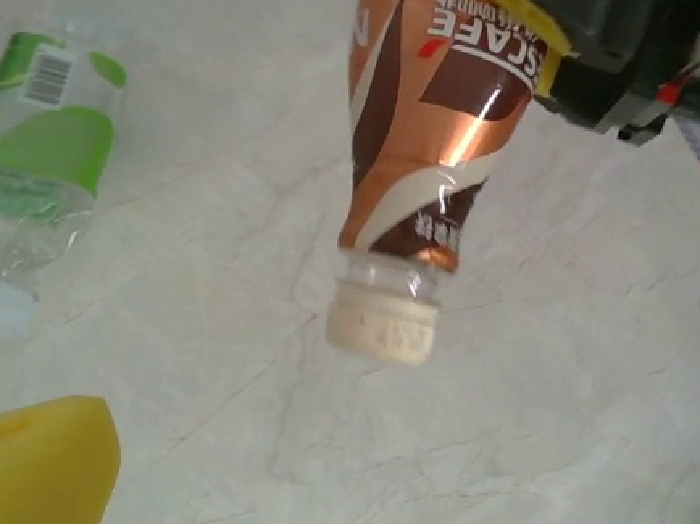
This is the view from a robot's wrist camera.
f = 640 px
In the picture, would the brown bottle at pixel (425, 116) be moved right or left to get to the green-labelled bottle at pixel (34, 147)?
Answer:
left
Is 7 cm of forward travel too little to carry the fingertips to the point where they line up with the brown bottle at pixel (425, 116)? Write 1 for yes and 0 for no.
Answer:
1
The brown bottle at pixel (425, 116) is staying where it is; to get the green-labelled bottle at pixel (34, 147) there, must it go farther from the camera or closer to it?
Answer:
closer
